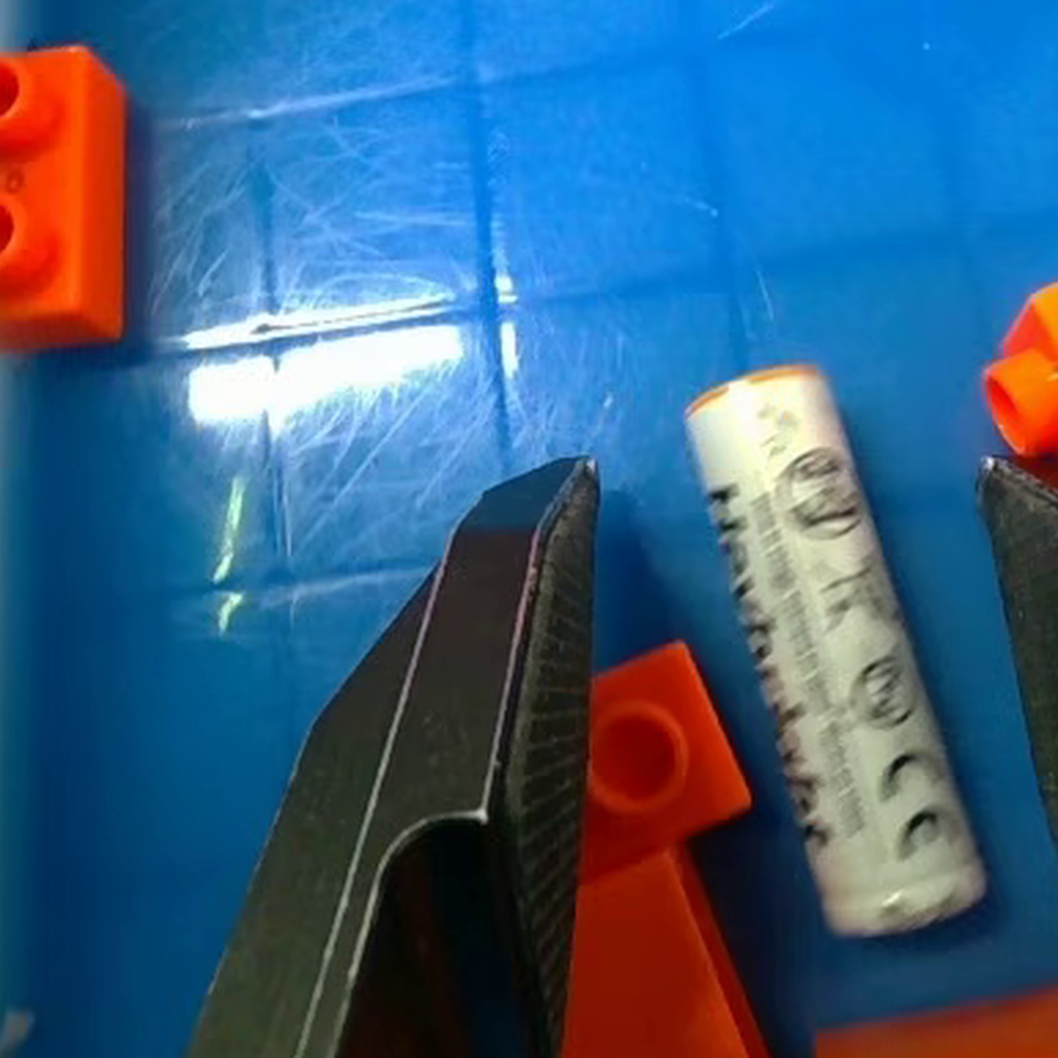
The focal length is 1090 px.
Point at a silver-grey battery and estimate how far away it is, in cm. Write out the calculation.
Pixel: (834, 659)
Edge pixels: (756, 374), (915, 928)
Apparent span = √((915 - 756)² + (928 - 374)²) = 576 px
Actual span ≈ 5.1 cm
Depth = focal length · actual span / apparent span = 1090 · 5.1 / 576 = 9.7 cm
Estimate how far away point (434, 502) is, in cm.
11.6
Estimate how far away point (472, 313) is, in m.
0.123
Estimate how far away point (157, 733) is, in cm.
10.9
